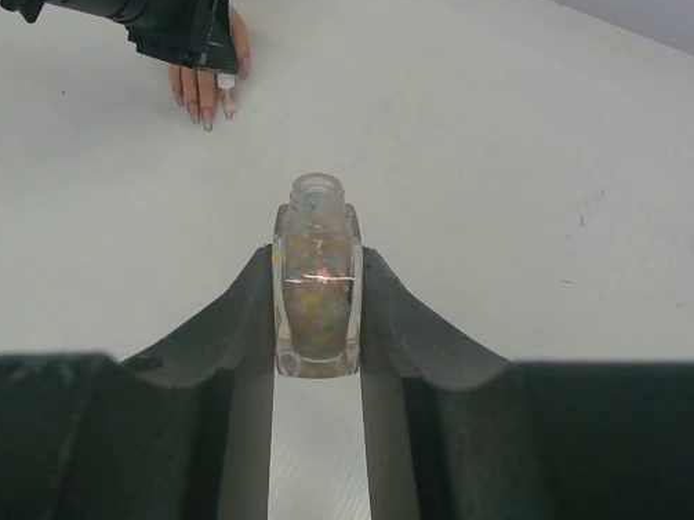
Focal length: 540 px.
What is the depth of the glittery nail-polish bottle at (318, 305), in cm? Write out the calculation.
True size ≈ 4.8 cm
Endpoints: (318, 174), (318, 377)
Size in pixels = 377 - 174 = 203 px
Depth = focal length × true size / size in pixels = 540 × 4.8 / 203 = 12.8 cm
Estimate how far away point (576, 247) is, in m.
0.485
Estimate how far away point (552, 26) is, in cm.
63.4
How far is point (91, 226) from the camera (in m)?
0.480
